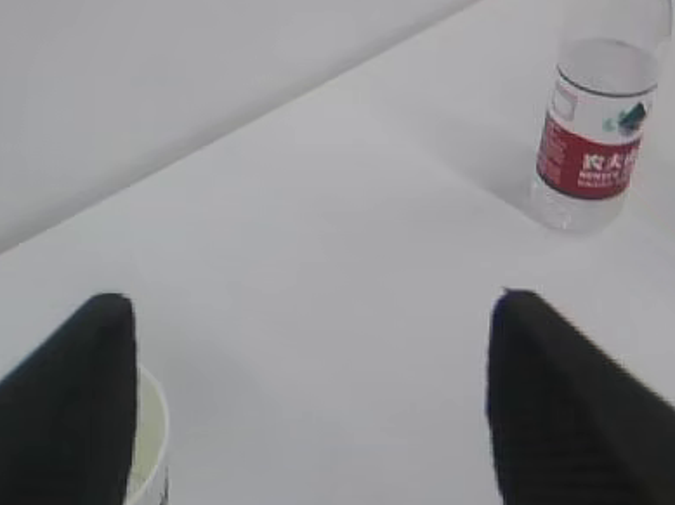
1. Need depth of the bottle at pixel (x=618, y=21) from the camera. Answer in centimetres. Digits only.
52.5
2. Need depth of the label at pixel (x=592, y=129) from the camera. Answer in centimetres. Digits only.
55.7
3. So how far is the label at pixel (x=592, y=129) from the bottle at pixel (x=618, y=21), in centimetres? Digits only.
7.3
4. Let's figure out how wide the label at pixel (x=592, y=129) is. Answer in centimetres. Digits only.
6.0
